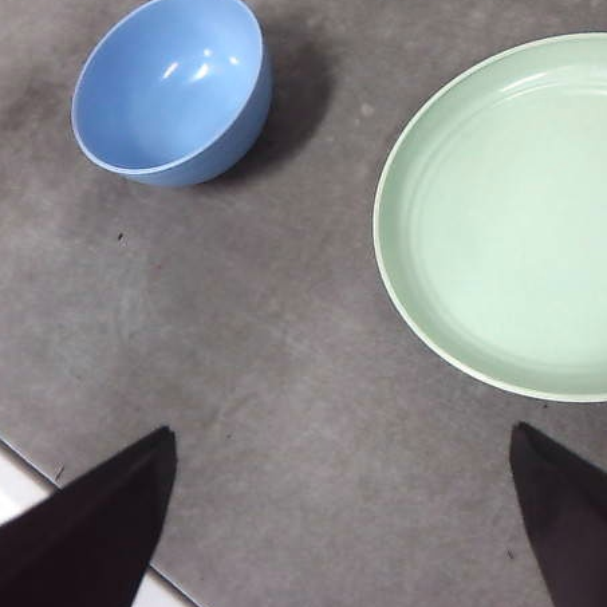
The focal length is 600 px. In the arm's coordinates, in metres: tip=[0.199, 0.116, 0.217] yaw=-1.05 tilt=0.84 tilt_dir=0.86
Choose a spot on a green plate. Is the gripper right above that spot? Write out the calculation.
Green plate: at (572, 215)
Where the gripper would land: (483, 514)
Gap right in the image ≈ 0.061 m
Gap up in the image ≈ 0.148 m
Image right, in the arm's axes = (cos(yaw), sin(yaw)) = (cos(-1.05), sin(-1.05)) = (0.498, -0.867)
Image up, in the arm's axes = (-sin(yaw), cos(yaw)) = (0.867, 0.498)
Move = gap right × image right + gap up × image up = 0.061 × (0.498, -0.867) + 0.148 × (0.867, 0.498) = (0.159, 0.021) m
Goal = tip + move = (0.199, 0.116) + (0.159, 0.021) = (0.358, 0.137) m
Length of the move = √(0.159² + 0.021²) = 0.160 m
Lined up (within 0.02 m)? 0.160 ≥ 0.02, so no
